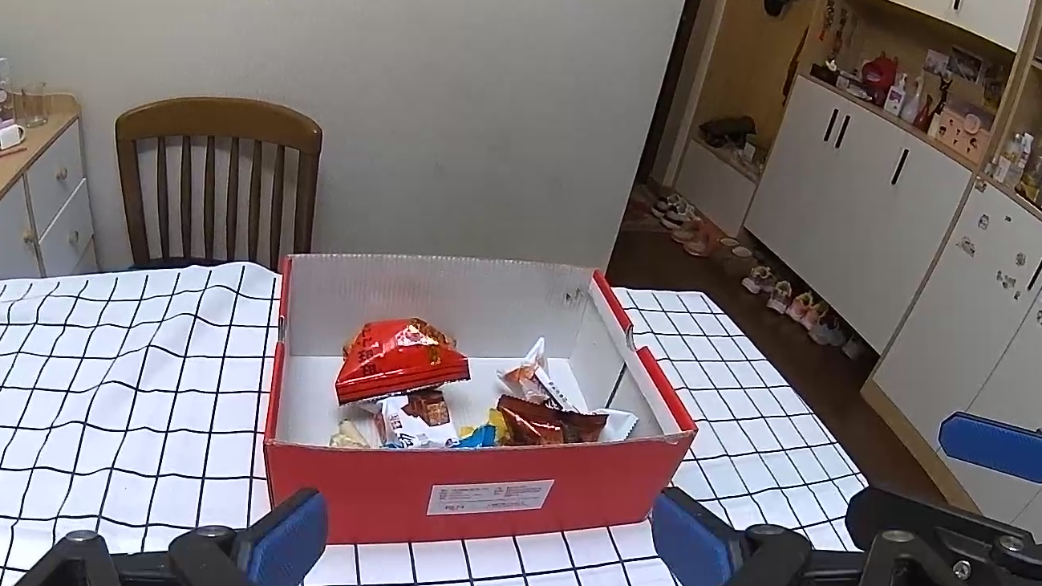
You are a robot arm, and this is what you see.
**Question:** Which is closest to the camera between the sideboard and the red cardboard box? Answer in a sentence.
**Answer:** I'd say the red cardboard box.

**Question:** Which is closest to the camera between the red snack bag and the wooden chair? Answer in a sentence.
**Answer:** I'd say the red snack bag.

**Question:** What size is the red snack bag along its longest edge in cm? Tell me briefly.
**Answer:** Probably 8.5 centimeters.

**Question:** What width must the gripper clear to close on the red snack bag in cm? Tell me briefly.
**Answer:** Close to 5.8 centimeters.

